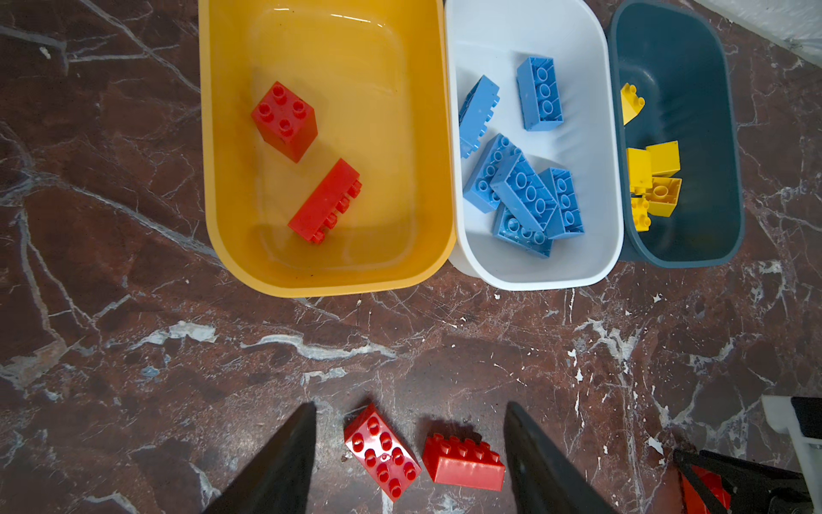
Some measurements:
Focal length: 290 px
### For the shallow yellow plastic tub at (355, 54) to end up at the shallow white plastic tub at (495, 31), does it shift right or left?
Right.

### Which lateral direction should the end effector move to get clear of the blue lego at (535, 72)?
Left.

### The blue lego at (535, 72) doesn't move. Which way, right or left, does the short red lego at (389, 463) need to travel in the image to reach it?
Right.

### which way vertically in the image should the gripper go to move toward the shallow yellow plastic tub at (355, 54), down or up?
Up.

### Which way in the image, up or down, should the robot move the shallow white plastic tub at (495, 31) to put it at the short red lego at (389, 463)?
Down.

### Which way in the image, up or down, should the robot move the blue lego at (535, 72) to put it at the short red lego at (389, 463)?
Down.

